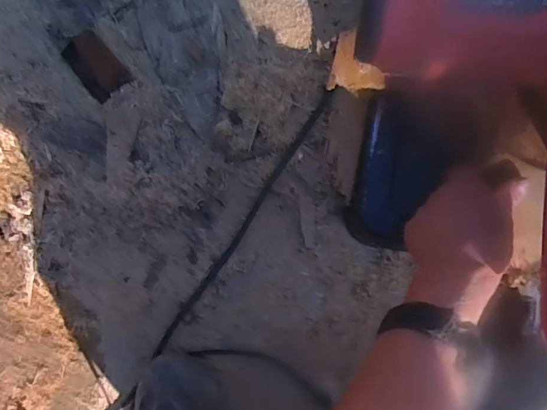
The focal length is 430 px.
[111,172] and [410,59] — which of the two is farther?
[111,172]

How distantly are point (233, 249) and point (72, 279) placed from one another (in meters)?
0.190

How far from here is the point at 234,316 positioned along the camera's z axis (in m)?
0.511

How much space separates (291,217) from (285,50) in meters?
0.196

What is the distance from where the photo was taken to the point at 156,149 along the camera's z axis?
0.497 meters

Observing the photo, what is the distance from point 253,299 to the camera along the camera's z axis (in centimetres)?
51.0

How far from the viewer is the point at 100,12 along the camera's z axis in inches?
19.83

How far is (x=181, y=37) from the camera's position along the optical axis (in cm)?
50.3

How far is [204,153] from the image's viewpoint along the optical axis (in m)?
0.488

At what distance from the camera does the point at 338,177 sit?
1.576ft

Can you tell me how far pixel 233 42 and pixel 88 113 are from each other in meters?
0.189

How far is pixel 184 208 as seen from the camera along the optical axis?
0.486 meters

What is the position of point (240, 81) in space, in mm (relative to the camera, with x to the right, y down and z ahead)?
(-37, -141, 491)

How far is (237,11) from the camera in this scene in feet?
1.684

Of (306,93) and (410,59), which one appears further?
(306,93)

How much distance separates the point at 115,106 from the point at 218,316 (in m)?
0.275

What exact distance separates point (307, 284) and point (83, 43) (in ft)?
1.263

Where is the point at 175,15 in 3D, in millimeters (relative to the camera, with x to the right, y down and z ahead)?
(-116, -225, 509)

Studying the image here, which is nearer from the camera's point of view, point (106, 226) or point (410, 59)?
point (410, 59)

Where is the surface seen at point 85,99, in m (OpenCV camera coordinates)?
(-0.220, -0.124, 0.499)

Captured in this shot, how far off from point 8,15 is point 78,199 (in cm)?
23.9
